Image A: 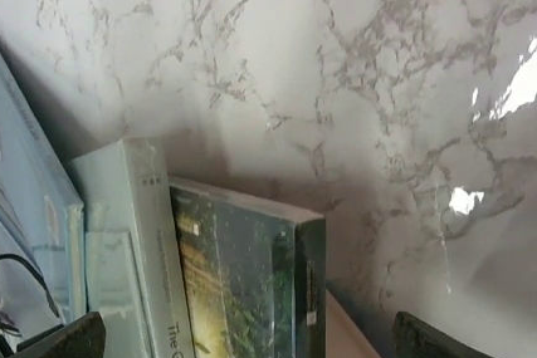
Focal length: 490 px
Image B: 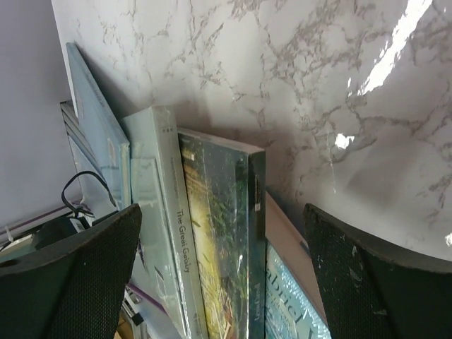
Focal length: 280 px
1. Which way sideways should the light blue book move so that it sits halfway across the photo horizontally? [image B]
right
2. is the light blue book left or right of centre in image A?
left
